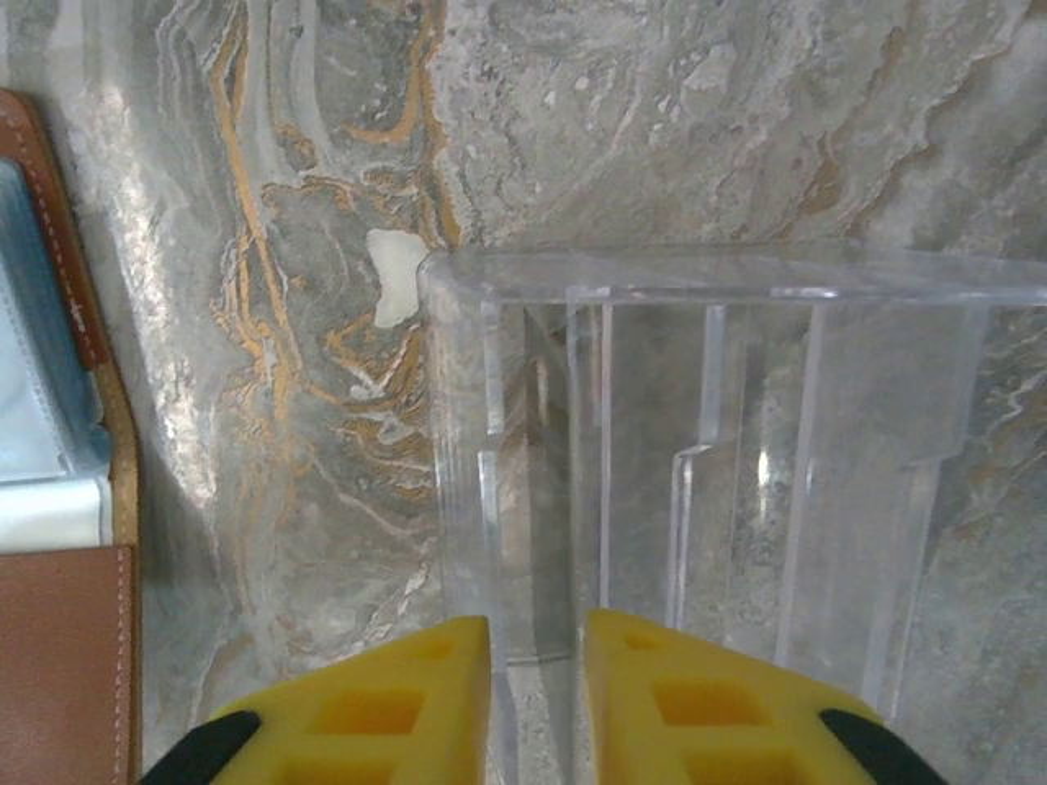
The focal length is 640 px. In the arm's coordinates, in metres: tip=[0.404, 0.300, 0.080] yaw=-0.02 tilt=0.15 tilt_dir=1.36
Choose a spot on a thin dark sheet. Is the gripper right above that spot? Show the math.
Thin dark sheet: at (548, 491)
Spot straight below the gripper: (522, 466)
Gap right in the picture ≈ 0.006 m
Gap up in the picture ≈ -0.007 m
Picture right, in the arm's axes = (cos(yaw), sin(yaw)) = (cos(-0.02), sin(-0.02)) = (1.000, -0.020)
Picture up, in the arm's axes = (-sin(yaw), cos(yaw)) = (0.020, 1.000)
Move = gap right * picture right + gap up * picture up = 0.006 * (1.000, -0.020) + (-0.007) * (0.020, 1.000) = (0.006, -0.007) m
New position = tip + move = (0.404, 0.300) + (0.006, -0.007) = (0.410, 0.293) m
Distance to move = sqrt(0.006^2 + (-0.007)^2) = 0.009 m
Lined up (within 0.02 m)? 0.009 < 0.02, so yes
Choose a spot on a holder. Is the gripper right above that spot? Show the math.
Holder: at (49, 427)
Spot straight below the gripper: (522, 466)
Gap right in the picture ≈ -0.100 m
Gap up in the picture ≈ 0.017 m
Picture right, in the arm's axes = (cos(yaw), sin(yaw)) = (cos(-0.02), sin(-0.02)) = (1.000, -0.020)
Picture up, in the arm's axes = (-sin(yaw), cos(yaw)) = (0.020, 1.000)
Move = gap right * picture right + gap up * picture up = -0.100 * (1.000, -0.020) + 0.017 * (0.020, 1.000) = (-0.100, 0.019) m
New position = tip + move = (0.404, 0.300) + (-0.100, 0.019) = (0.304, 0.319) m
Distance to move = sqrt((-0.100)^2 + 0.019^2) = 0.102 m
Lined up (within 0.02 m)? 0.102 >= 0.02, so no
